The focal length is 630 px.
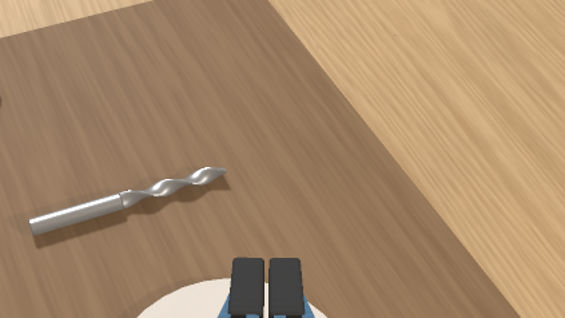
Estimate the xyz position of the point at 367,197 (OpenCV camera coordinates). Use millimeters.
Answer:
(38, 17, 285)

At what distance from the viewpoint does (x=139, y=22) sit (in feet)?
1.111

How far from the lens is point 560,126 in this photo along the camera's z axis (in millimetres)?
332

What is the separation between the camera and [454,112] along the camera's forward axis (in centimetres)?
32.8

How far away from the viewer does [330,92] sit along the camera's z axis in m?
0.323

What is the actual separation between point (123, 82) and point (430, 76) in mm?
161

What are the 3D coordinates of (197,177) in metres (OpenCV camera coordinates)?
(-0.037, 0.008, 0.273)

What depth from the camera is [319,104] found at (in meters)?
0.317

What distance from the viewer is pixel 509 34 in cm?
37.4

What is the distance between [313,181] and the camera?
28.7 centimetres

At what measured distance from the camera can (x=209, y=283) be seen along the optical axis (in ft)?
0.798

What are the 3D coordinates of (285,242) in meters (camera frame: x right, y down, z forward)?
(0.001, 0.035, 0.264)

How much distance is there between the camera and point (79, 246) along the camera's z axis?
250 millimetres
